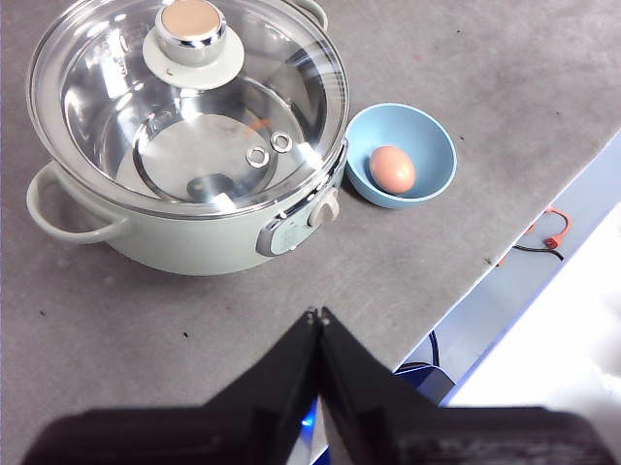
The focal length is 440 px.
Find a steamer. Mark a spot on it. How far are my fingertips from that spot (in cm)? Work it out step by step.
Where the fingertips would meet: at (317, 321), depth ≈ 13.3 cm
Steamer: at (194, 242), depth ≈ 32.8 cm
Ahead = object depth - fingertip depth = 32.8 - 13.3 = 19.5 cm
Right of the fingertips ≈ -9.1 cm
Down from the fingertips ≈ -2.0 cm
Straight-line distance = √(ahead² + right² + down²) = √(19.5² + (-9.1)² + (-2.0)²) = 21.6 cm
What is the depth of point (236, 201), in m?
0.312
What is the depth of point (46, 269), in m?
0.408
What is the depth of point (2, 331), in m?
0.381
